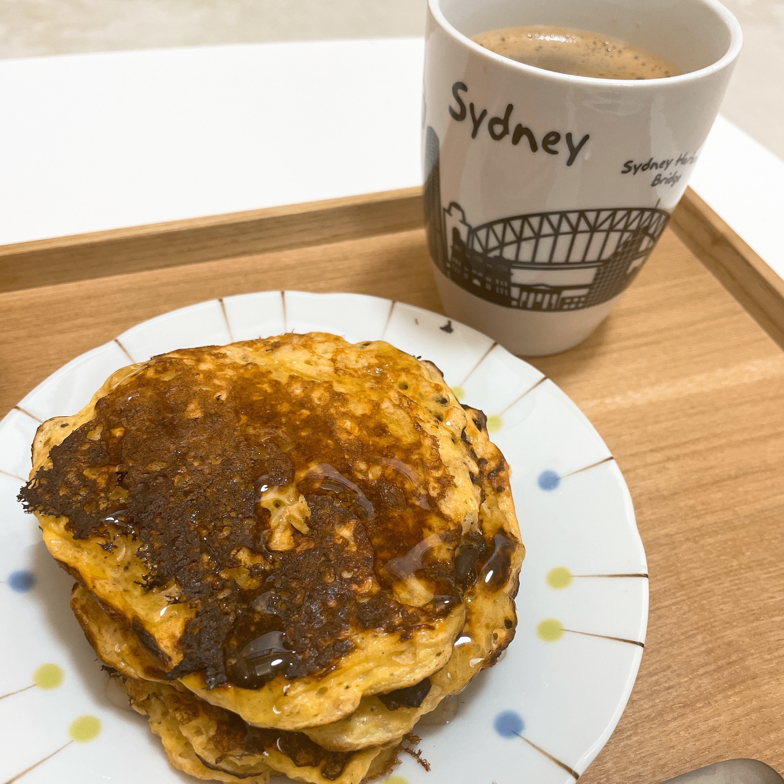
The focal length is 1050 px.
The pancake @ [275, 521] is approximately 12.5 centimetres in width.
